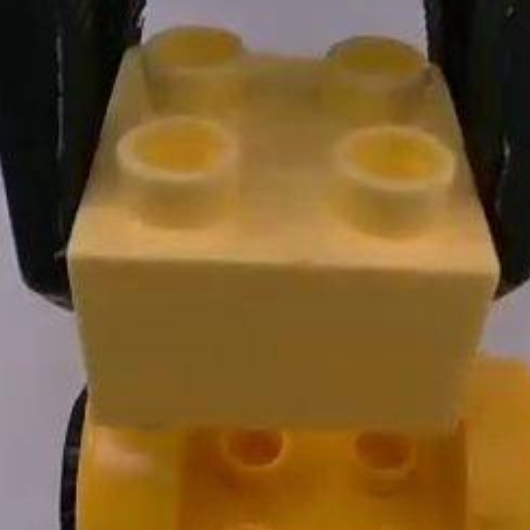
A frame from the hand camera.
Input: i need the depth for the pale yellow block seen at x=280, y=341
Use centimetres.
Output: 7.5
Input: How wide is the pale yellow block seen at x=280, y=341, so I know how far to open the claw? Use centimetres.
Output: 3.4
